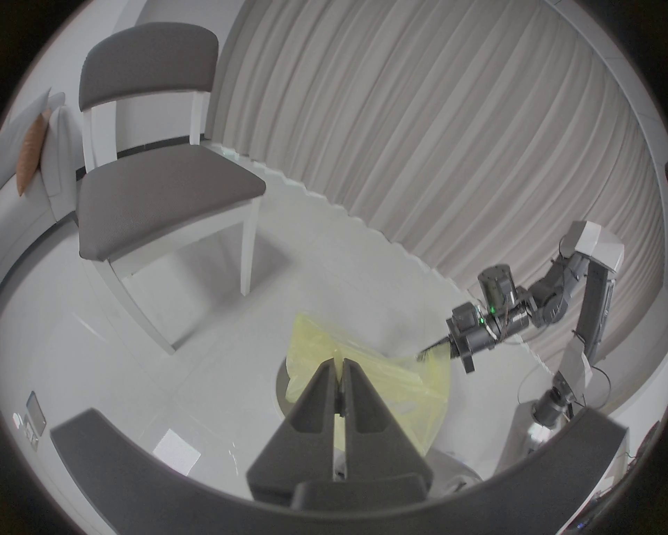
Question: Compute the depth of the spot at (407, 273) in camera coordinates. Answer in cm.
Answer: 122

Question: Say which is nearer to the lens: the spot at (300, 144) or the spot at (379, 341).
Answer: spot at (379, 341)

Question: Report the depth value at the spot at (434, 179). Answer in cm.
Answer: 104

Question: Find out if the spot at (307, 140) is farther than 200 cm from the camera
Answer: no

